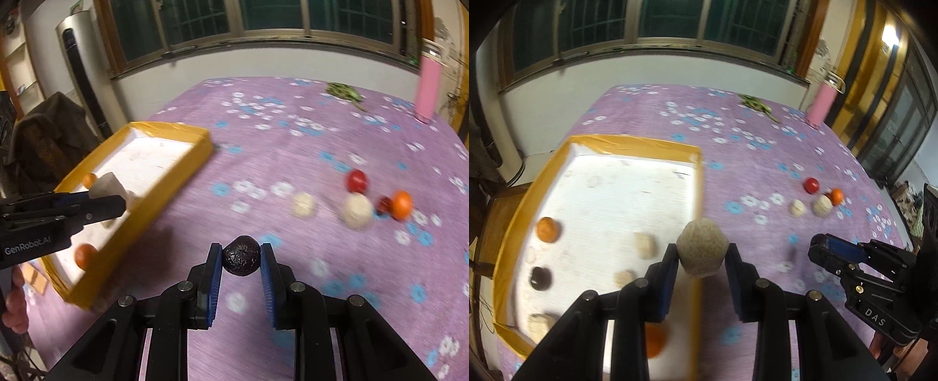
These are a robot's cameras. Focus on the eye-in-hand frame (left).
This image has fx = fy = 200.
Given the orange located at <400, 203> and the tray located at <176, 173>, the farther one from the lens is the tray.
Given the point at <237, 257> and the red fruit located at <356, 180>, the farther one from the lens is the red fruit located at <356, 180>.
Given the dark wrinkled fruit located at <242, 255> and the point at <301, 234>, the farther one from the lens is the point at <301, 234>.
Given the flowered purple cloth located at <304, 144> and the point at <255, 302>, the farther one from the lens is the flowered purple cloth located at <304, 144>.
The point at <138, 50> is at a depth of 136 centimeters.
